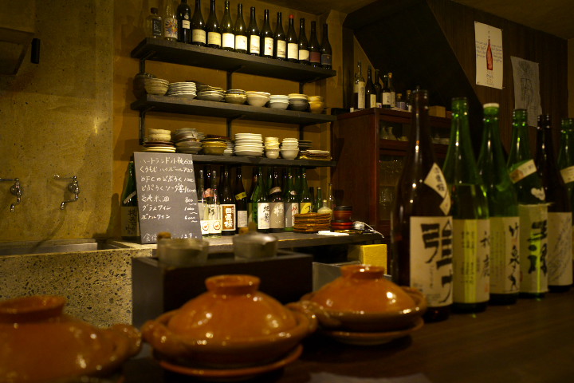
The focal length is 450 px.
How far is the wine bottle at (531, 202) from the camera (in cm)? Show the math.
Endpoints: (520, 109), (538, 296)
Actual size: about 40.9 cm
Apparent size = sqrt((538 - 520)^2 + (296 - 109)^2) = 188 px
Distance = focal length * actual size / apparent size = 450 * 40.9 / 188 = 97.9 cm
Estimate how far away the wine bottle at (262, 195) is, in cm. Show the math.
Endpoints: (261, 167), (261, 232)
Actual size: about 37.4 cm
Apparent size = 232 - 167 = 65 px
Distance = focal length * actual size / apparent size = 450 * 37.4 / 65 = 258.9 cm
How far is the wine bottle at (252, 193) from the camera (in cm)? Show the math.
Endpoints: (253, 167), (251, 224)
Actual size: about 34.5 cm
Apparent size = sqrt((253 - 251)^2 + (224 - 167)^2) = 57 px
Distance = focal length * actual size / apparent size = 450 * 34.5 / 57 = 272.4 cm
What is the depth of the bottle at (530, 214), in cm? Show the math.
Endpoints: (520, 109), (538, 297)
Actual size: about 41.0 cm
Apparent size = sqrt((538 - 520)^2 + (297 - 109)^2) = 189 px
Distance = focal length * actual size / apparent size = 450 * 41.0 / 189 = 97.6 cm
